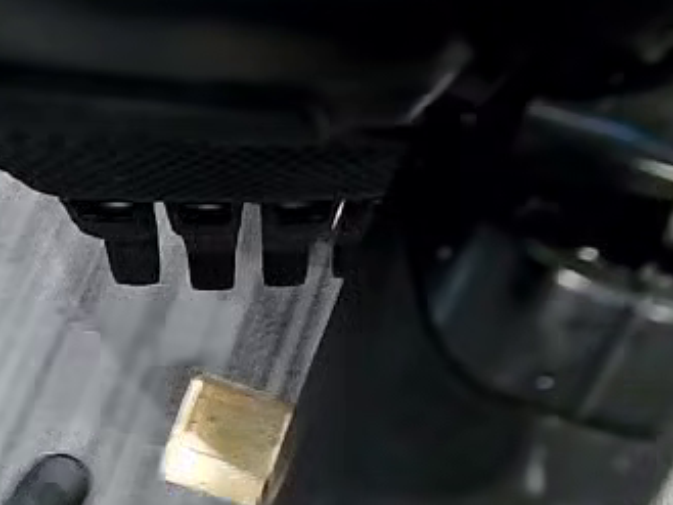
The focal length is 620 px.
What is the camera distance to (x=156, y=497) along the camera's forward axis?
0.579 metres

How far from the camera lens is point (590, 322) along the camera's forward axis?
0.157 feet

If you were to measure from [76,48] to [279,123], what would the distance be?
2.0 cm

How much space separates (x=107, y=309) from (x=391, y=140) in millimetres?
620

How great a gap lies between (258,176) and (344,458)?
40 millimetres

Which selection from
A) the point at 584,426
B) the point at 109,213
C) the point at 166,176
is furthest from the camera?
the point at 109,213

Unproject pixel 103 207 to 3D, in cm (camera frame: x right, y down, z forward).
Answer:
(-4.3, -0.8, 11.5)

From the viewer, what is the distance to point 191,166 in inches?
3.17

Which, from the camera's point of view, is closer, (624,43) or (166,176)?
(624,43)

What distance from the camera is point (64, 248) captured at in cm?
64.6

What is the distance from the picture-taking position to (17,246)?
63.3 centimetres

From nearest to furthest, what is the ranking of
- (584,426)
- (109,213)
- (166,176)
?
(584,426) < (166,176) < (109,213)

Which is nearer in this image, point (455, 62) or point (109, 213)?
point (455, 62)

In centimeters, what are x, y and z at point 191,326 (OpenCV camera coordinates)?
(-15.5, 7.9, 65.4)

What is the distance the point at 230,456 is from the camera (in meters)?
0.614

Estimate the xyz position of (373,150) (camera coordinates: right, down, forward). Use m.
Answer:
(0.004, -0.011, 0.073)

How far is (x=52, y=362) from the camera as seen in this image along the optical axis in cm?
59.9

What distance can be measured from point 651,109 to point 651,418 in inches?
0.99

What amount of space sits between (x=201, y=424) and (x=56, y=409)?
14.8 cm

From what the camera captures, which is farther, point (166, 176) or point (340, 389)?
point (166, 176)

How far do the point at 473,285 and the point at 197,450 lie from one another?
61.0cm

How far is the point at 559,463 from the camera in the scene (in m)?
0.050

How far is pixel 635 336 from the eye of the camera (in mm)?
47
